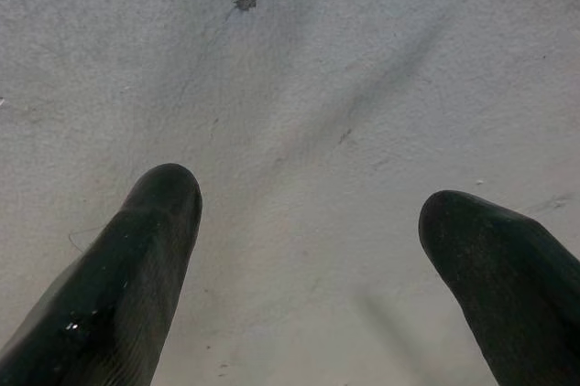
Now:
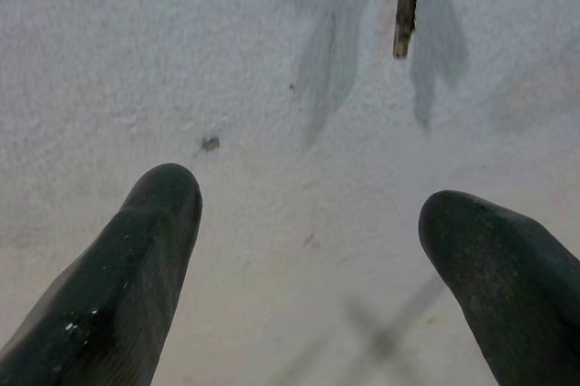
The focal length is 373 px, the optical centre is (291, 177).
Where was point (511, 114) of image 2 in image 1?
out of view
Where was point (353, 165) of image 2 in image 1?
[407, 33]
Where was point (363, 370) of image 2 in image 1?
[388, 296]
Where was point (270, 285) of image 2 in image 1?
[297, 192]
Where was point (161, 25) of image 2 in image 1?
out of view
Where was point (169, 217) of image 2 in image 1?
on the gripper
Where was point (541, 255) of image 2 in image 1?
on the gripper
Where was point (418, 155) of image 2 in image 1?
[487, 23]
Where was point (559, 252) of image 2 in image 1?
on the gripper
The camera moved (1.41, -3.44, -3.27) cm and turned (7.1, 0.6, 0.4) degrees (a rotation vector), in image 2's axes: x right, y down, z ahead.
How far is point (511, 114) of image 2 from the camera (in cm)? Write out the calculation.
In image 1: out of view, so can't triangulate
Estimated depth ≈ 19.7 cm
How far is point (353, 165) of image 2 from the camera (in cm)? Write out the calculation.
In image 1: (407, 33)
Lens distortion: small
Corrected for the turn = (407, 33) rotated by (-7.1, -0.6, -0.4) degrees = (398, 84)
Shift in y = 84 − 165 = -81 px
Pixels from centre = 84 − 177 = -93 px
Depth = (focal length × move down − pixels from centre × move ahead) ÷ shift = (373 × (-3.44) − (-93) × (-3.27)) ÷ (-81) = (-1283.12 − 304.11) ÷ (-81) = -1587.23 ÷ (-81) = 19.6 cm
